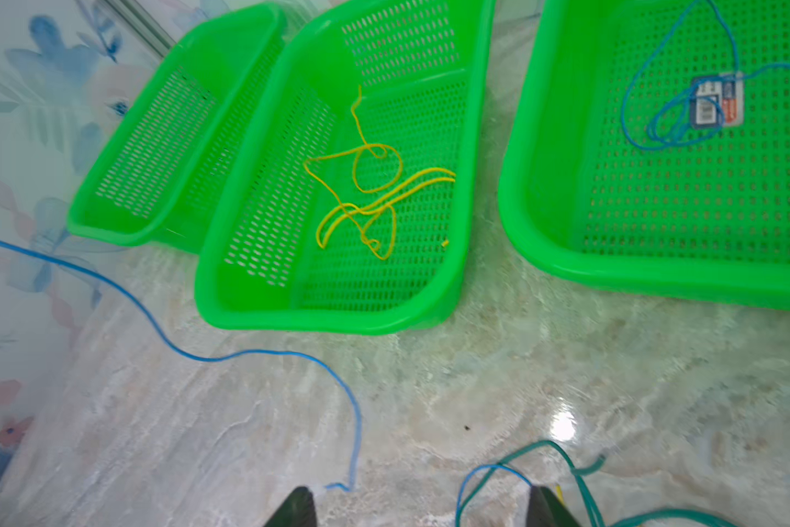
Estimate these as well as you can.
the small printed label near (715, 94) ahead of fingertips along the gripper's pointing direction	30.4 centimetres
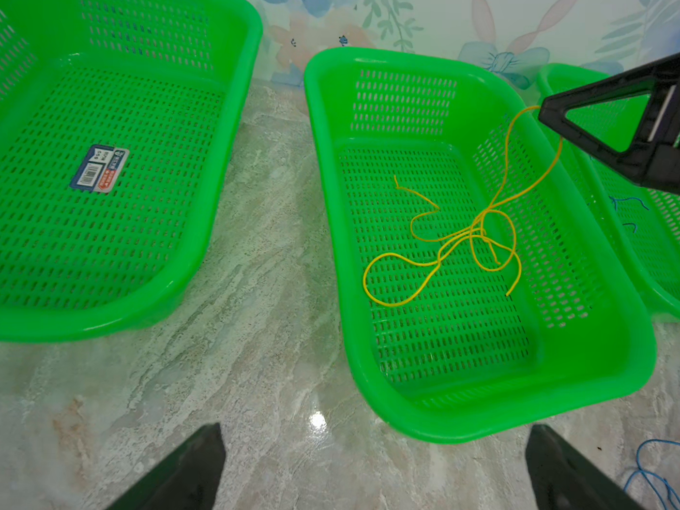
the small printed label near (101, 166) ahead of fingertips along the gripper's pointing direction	26.1 centimetres
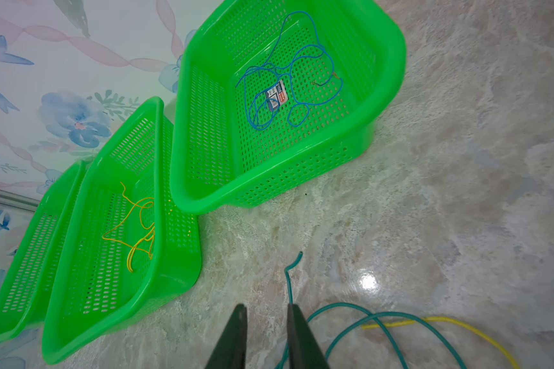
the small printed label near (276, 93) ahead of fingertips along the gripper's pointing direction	33.9 centimetres
